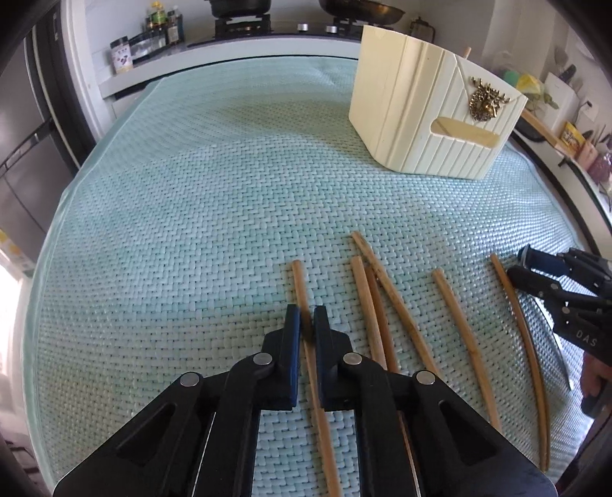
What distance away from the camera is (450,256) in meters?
0.15

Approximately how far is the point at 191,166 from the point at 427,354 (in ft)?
0.77

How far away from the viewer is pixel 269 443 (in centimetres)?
8.9

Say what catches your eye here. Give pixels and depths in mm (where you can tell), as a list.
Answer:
- table (172, 229): 153 mm
- curved chopstick (522, 323)

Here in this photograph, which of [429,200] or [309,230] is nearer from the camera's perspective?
[309,230]

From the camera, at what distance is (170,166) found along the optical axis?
19.0 centimetres

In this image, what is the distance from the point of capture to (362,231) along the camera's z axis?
161mm

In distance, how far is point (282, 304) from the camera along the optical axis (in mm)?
131

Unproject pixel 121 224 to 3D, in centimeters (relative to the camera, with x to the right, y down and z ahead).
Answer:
(-15.2, -2.4, 15.3)

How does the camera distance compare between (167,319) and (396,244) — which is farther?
(396,244)

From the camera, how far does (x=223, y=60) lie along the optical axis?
1.329ft

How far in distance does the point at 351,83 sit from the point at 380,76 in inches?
9.59

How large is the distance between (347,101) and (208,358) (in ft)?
1.15

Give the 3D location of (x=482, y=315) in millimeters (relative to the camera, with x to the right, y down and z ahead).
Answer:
(126, 44, 128)

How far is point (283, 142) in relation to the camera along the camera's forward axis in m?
0.21

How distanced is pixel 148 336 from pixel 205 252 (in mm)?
66

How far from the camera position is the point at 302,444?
90mm

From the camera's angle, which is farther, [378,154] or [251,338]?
[378,154]
